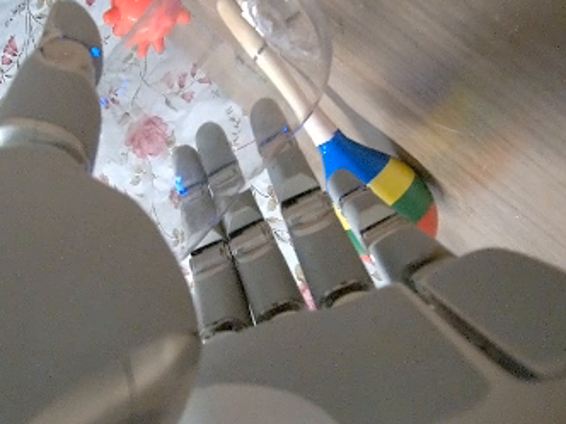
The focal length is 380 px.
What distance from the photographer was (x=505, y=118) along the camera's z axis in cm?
14.8

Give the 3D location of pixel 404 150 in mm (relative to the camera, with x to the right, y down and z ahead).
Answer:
(67, -32, 241)

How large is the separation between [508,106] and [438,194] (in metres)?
0.12

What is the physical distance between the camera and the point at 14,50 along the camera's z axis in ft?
2.23

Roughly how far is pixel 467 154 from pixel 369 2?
79 millimetres

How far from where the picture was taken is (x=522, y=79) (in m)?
0.13

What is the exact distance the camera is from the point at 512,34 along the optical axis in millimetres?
116

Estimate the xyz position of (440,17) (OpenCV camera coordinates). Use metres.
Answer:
(0.046, -0.054, 0.130)

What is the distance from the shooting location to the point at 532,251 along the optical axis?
0.23 metres

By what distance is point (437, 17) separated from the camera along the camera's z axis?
5.17 inches

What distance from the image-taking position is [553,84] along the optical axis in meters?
0.12

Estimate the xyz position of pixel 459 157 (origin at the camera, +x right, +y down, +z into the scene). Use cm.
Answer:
(7.8, -2.3, 19.7)

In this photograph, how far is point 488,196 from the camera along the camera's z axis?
208mm

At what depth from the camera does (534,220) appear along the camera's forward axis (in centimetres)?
19.4
